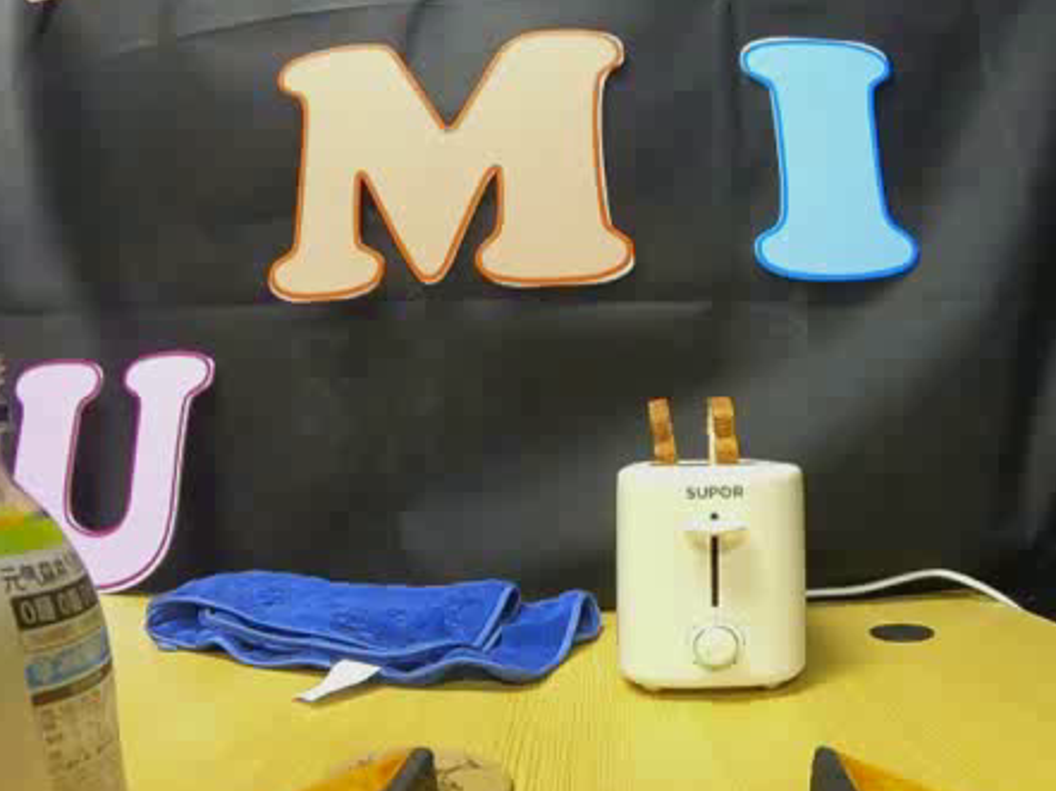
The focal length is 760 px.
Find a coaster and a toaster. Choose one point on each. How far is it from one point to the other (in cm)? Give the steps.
Coaster: at (476, 787), depth ~ 32.7 cm
Toaster: at (713, 574), depth ~ 47.6 cm
Offset across the image ~ 15.6 cm
Depth offset = 47.6 - 32.7 = 14.9 cm
Distance = sqrt(offset across the image**2 + depth offset**2) = sqrt(15.6**2 + 14.9**2) = 21.6 cm
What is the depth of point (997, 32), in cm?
72.2
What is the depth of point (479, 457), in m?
0.74
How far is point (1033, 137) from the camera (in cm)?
71.1
